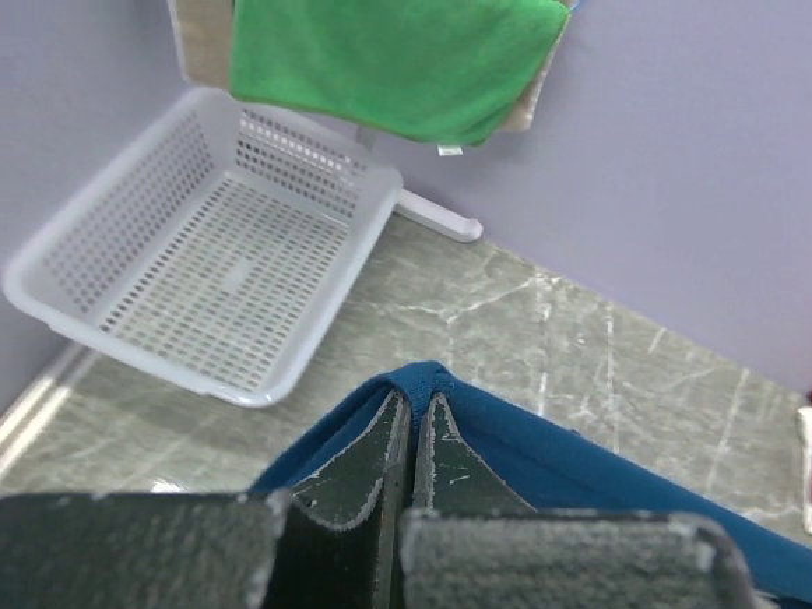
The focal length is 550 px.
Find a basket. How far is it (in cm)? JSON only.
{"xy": [204, 261], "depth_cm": 63.1}
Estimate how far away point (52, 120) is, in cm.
43.9
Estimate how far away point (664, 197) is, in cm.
65.9
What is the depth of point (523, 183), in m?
0.706
